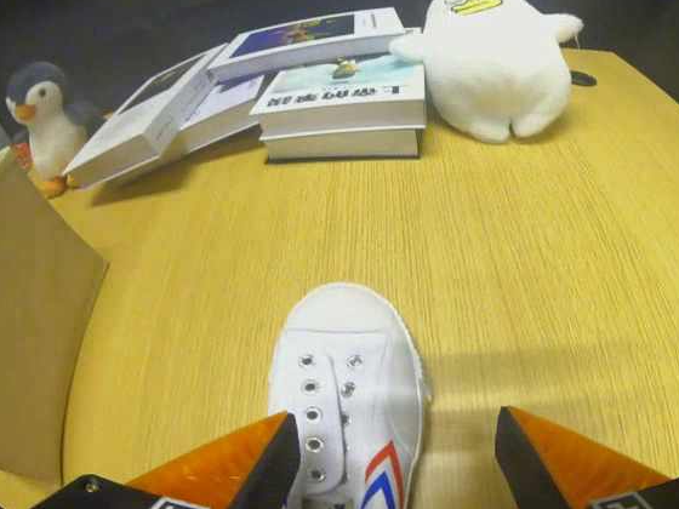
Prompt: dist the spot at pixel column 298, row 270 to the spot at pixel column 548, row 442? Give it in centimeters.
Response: About 22.8 cm.

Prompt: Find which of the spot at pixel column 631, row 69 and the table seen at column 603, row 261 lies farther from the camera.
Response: The spot at pixel column 631, row 69.

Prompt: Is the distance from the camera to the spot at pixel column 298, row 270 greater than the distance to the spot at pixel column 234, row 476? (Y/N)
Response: Y.

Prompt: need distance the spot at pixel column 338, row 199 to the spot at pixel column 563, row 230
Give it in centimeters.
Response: About 18.7 cm.

